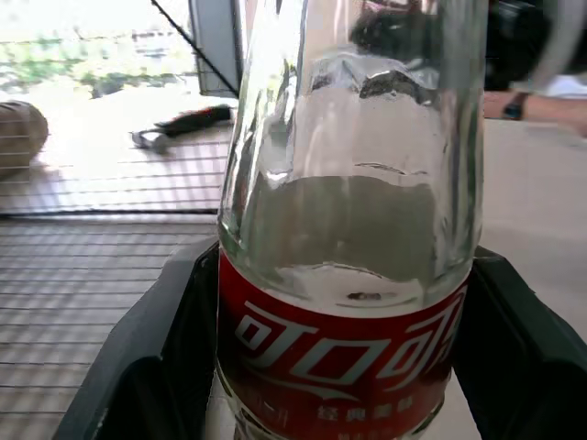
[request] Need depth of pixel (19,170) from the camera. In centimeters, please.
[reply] Roughly 37.7 cm.
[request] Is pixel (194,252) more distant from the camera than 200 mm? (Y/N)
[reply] N
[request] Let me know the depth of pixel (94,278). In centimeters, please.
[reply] I'd say 23.6 cm.
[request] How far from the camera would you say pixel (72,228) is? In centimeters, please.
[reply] Its depth is about 28.8 cm.
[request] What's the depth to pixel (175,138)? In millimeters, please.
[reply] About 476 mm from the camera.
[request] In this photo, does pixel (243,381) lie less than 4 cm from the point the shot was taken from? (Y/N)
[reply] N
